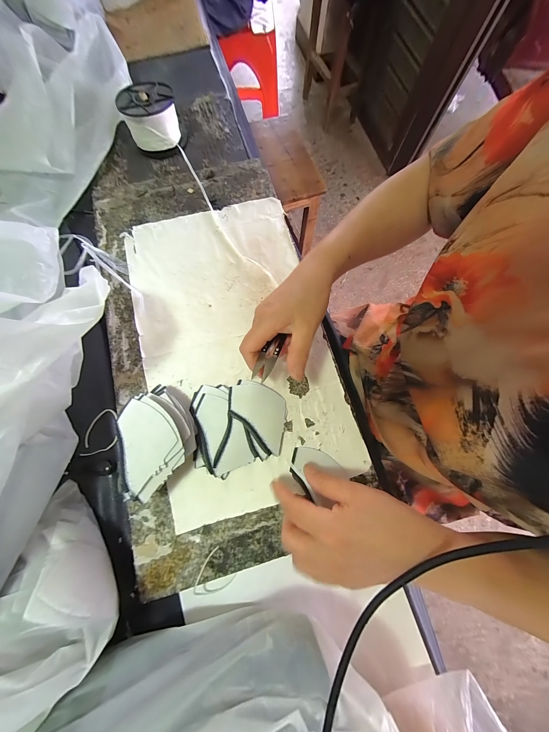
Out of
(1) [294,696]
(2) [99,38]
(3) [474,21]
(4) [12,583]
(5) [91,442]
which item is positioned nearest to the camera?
(1) [294,696]

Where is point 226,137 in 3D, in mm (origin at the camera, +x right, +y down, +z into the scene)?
(-89, -427, 439)

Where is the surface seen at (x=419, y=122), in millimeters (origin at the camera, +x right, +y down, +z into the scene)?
(739, -1239, 1195)

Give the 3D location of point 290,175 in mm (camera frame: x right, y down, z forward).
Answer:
(51, -601, 741)

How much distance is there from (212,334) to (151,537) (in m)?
0.256

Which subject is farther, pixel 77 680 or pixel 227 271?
pixel 227 271

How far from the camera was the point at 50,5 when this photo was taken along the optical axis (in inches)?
16.86

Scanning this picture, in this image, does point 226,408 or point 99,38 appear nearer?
point 226,408

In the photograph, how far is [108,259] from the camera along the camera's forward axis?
35.7 centimetres

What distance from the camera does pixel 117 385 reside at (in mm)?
315

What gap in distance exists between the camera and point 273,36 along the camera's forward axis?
1.025 metres

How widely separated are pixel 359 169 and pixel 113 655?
81.07 inches

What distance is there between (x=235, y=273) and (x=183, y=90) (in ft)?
1.941

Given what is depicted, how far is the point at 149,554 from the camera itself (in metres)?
0.268

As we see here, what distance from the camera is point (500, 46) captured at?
112.9 cm

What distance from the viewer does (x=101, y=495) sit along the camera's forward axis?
0.995ft

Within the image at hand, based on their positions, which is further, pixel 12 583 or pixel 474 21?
pixel 474 21

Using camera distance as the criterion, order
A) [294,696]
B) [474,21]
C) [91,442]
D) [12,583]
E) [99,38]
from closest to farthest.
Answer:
[294,696], [12,583], [91,442], [99,38], [474,21]

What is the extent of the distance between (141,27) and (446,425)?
0.983 meters

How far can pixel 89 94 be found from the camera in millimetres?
401

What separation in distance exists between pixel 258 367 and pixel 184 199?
33.6 cm

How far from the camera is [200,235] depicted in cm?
37.6

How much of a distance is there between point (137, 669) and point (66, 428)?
0.856ft
